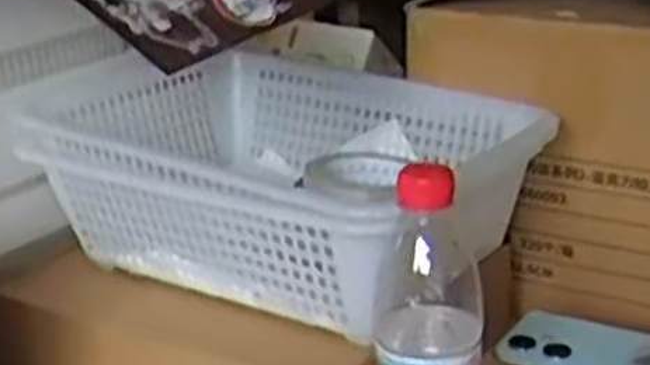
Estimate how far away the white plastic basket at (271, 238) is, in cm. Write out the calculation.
Edges: (14, 133), (507, 231)
True span ≈ 39.2 cm
Apparent span = √((507 - 14)² + (231 - 133)²) = 503 px
Focal length ≈ 1050 px
Distance = focal length · true span / apparent span = 1050 · 39.2 / 503 = 81.8 cm
